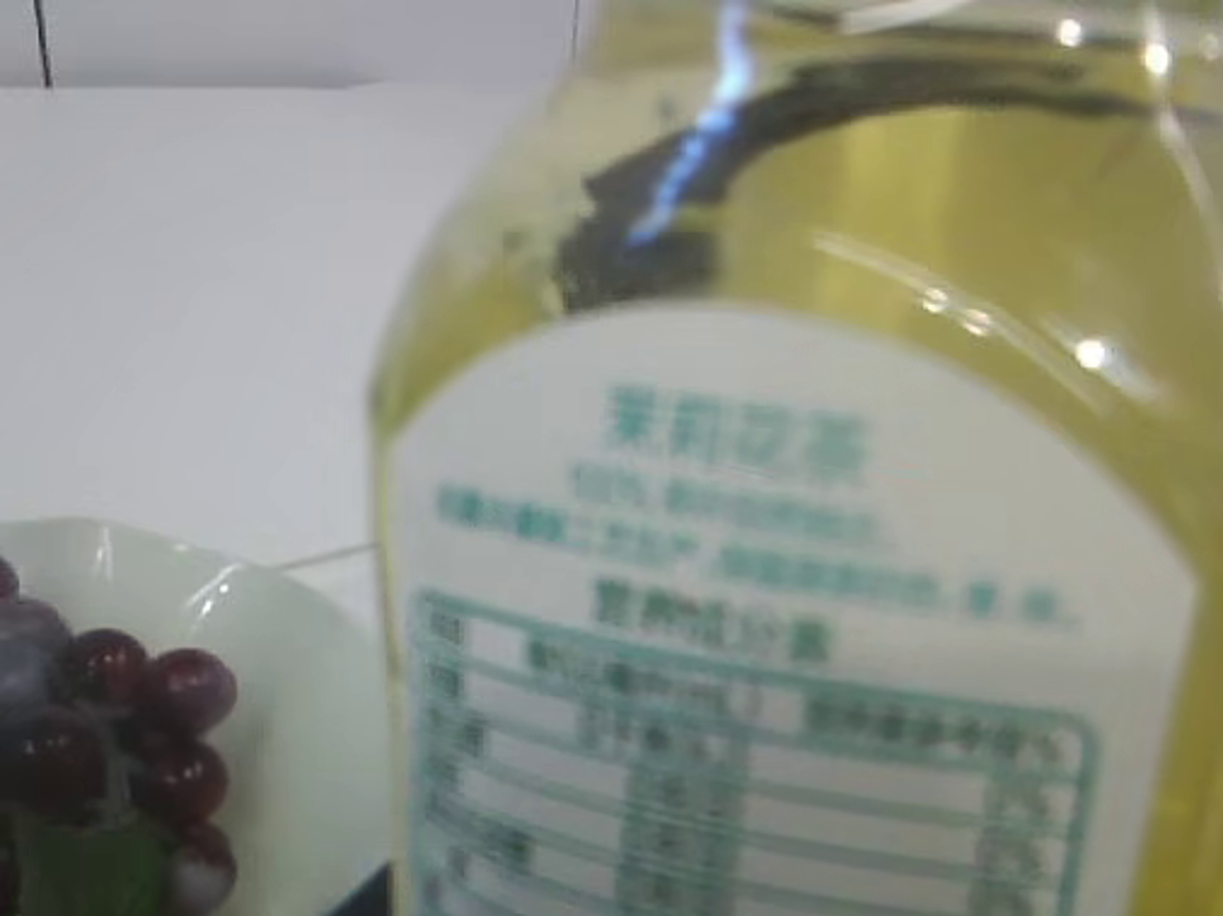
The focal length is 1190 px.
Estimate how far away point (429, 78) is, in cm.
88.3
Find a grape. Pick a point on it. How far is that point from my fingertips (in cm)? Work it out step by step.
Where the fingertips would meet: pixel (797, 854), depth ≈ 12.0 cm
Grape: pixel (184, 694), depth ≈ 24.1 cm
Ahead = object depth - fingertip depth = 24.1 - 12.0 = 12.1 cm
Right of the fingertips ≈ -12.1 cm
Down from the fingertips ≈ -0.1 cm
Distance = √(ahead² + right² + down²) = √(12.1² + (-12.1)² + (-0.1)²) = 17.1 cm
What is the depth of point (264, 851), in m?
0.262
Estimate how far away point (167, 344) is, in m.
0.490
